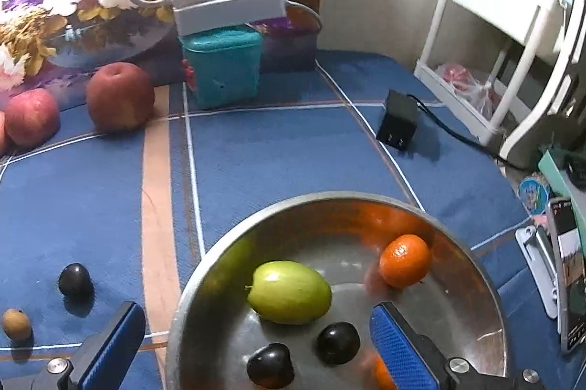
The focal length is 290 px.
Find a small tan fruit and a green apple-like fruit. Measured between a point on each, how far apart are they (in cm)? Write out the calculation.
Small tan fruit: at (16, 325), depth ≈ 15.0 cm
Green apple-like fruit: at (289, 292), depth ≈ 16.3 cm
Gap in the image plane ≈ 19.6 cm
Depth gap = 16.3 - 15.0 = 1.3 cm
Distance = √(gap in the image plane² + depth gap²) = √(19.6² + 1.3²) = 19.6 cm
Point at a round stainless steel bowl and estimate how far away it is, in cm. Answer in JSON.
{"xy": [337, 234], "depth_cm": 21.6}
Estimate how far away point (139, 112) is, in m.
0.27
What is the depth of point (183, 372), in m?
0.14
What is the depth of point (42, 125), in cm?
26.3
